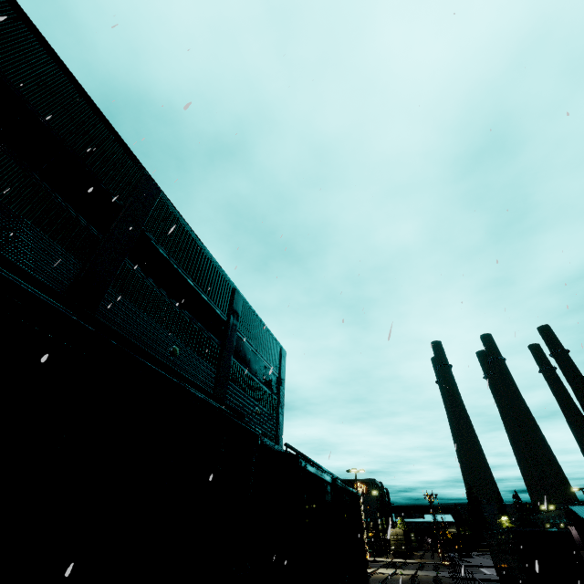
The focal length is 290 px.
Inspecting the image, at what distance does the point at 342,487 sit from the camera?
510 inches

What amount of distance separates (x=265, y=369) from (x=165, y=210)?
12459 millimetres

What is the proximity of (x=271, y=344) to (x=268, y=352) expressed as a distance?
0.97 m

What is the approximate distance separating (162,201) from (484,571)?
57.6 meters

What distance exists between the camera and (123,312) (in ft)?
33.7

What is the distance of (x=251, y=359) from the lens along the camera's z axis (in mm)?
19125

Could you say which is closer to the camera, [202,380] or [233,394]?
[202,380]

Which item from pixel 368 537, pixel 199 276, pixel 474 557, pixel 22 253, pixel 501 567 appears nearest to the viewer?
pixel 22 253

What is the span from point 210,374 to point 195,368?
1184 millimetres

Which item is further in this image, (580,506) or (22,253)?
(580,506)

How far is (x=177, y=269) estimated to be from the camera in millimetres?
13609

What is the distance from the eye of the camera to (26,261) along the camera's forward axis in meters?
7.70

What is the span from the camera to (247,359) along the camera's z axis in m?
18.7

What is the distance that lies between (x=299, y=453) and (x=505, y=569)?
2195 centimetres

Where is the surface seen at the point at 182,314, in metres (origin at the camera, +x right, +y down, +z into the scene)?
(-4.97, 1.02, 13.30)

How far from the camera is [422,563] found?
150 feet

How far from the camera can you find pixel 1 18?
3762 millimetres

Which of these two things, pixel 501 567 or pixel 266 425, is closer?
pixel 266 425

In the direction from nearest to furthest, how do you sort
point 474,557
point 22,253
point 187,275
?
point 22,253 → point 187,275 → point 474,557

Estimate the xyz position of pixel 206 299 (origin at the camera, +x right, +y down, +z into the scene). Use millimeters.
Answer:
(-4486, 408, 15352)

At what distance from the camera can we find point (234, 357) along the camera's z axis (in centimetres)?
1692

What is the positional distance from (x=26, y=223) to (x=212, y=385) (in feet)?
31.7

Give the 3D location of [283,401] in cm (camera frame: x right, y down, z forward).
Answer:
(-65, 827, 2197)
